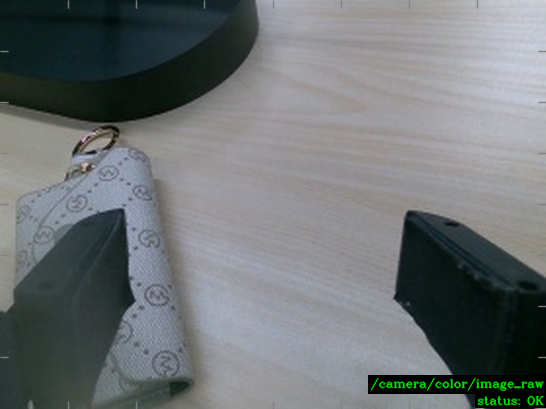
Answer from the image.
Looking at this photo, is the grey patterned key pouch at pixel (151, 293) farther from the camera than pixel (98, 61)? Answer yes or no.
No
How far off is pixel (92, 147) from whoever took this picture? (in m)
Pixel (92, 147) sits about 0.223 metres away.
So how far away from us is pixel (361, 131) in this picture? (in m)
0.208 metres, roughly.
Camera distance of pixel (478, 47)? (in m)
0.234 metres.
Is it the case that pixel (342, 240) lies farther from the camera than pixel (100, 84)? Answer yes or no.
No
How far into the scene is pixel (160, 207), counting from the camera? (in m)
It's 0.194 metres away.
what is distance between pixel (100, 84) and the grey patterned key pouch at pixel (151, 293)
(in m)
I get 0.125 metres.
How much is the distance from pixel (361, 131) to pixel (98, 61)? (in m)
~0.176 metres
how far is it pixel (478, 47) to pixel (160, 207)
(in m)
Close to 0.184 metres.
